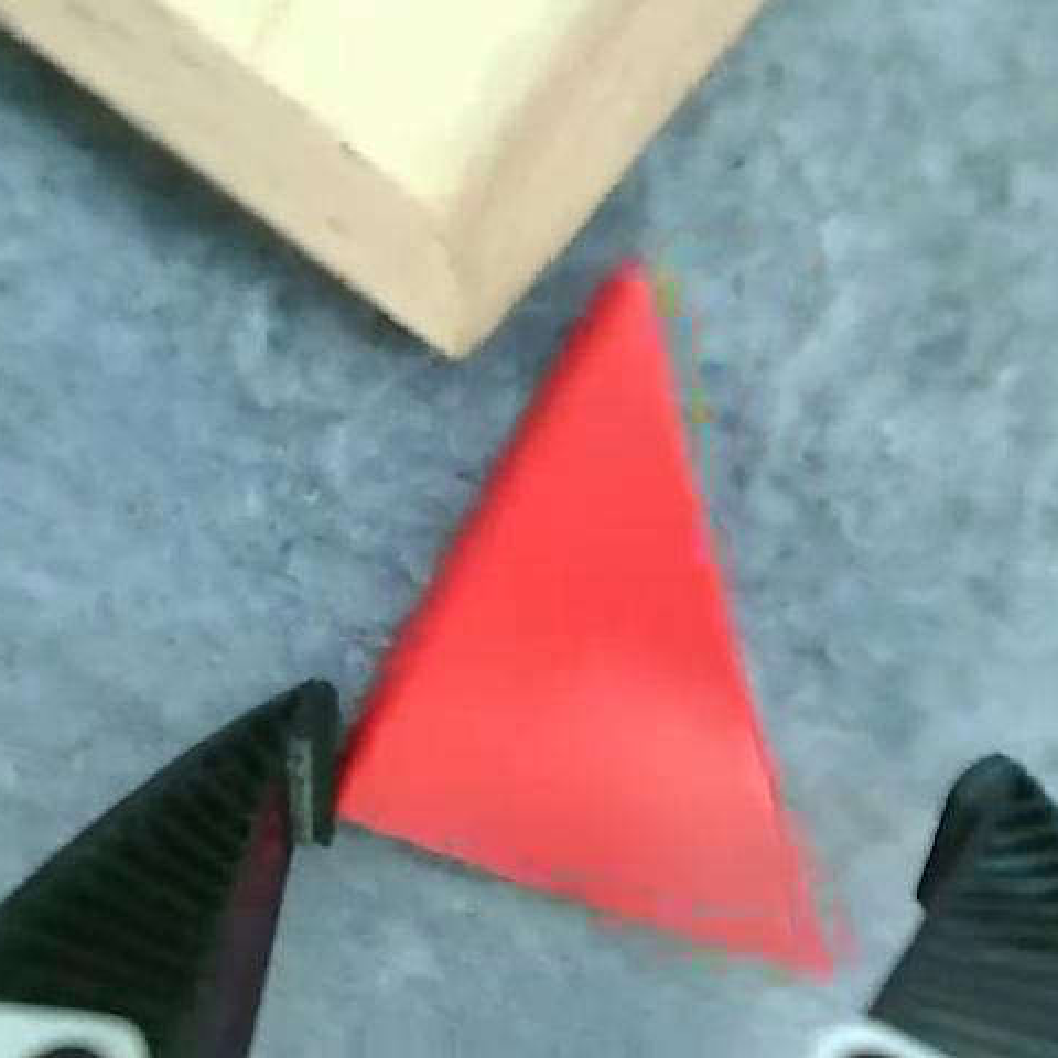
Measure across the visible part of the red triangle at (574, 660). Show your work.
Real span ≈ 4.1 cm
Opposite edges: (366, 715), (729, 620)
Span in pixels = √((729 − 366)² + (715 − 620)²) = 375 px
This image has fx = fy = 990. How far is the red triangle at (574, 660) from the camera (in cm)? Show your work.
Distance = focal length × real span ÷ span in pixels = 990 × 4.1 ÷ 375 = 10.8 cm
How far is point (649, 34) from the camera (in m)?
0.079
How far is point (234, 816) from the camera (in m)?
0.098
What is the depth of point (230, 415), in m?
0.102
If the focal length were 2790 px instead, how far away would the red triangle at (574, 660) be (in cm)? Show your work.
Distance = focal length × real span ÷ span in pixels = 2790 × 4.1 ÷ 375 = 30.5 cm
